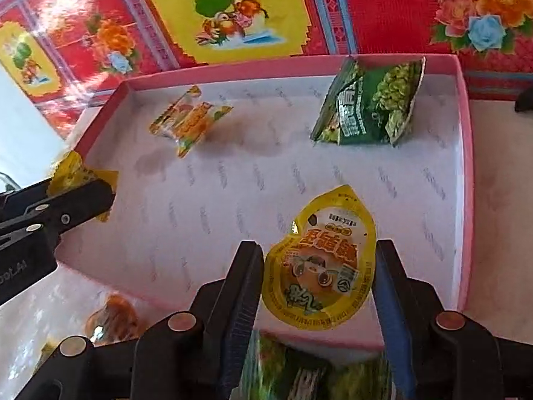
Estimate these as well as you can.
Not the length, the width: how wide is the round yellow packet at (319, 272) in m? 0.046 m.
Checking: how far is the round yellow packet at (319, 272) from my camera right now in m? 0.111 m.
